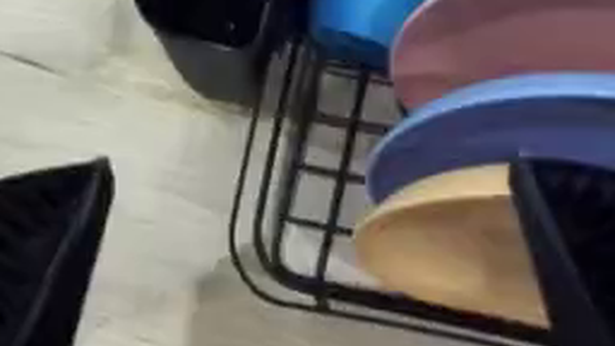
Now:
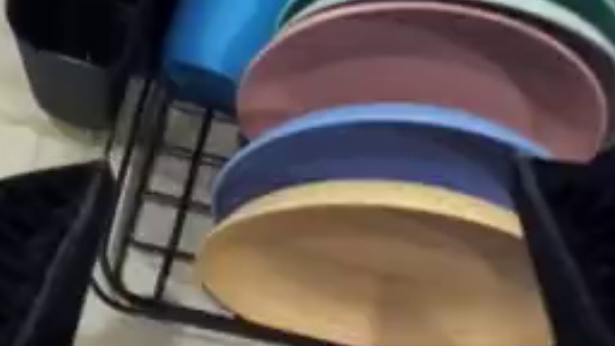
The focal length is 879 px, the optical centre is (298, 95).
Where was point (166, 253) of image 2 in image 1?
[326, 229]
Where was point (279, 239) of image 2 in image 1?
[447, 223]
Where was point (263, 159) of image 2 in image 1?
[417, 137]
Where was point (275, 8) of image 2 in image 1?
out of view
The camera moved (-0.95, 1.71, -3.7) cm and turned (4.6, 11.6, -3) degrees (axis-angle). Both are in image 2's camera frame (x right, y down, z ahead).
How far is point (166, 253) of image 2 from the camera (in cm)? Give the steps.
In image 1: (326, 229)
Lens distortion: small
Without the rotation = (326, 229) rotated by (-4.6, -11.6, 3) degrees = (136, 302)
Disparity in y = 302 - 253 = 49 px
Pixels from centre = 302 - 95 = 207 px
Depth = (focal length × move down - pixels from centre × move ahead) / disparity = (879 × 1.71 - 207 × (-3.7)) / 49 = (1503.09 - (-765.9)) / 49 = 2268.99 / 49 = 46.3 cm
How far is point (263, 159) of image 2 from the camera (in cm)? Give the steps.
In image 1: (417, 137)
Lens distortion: small
Without the rotation = (417, 137) rotated by (-4.6, -11.6, 3) degrees = (234, 209)
Disparity in y = 209 - 159 = 50 px
Pixels from centre = 209 - 95 = 114 px
Depth = (focal length × move down - pixels from centre × move ahead) / disparity = (879 × 1.71 - 114 × (-3.7)) / 50 = (1503.09 - (-421.8)) / 50 = 1924.89 / 50 = 38.5 cm
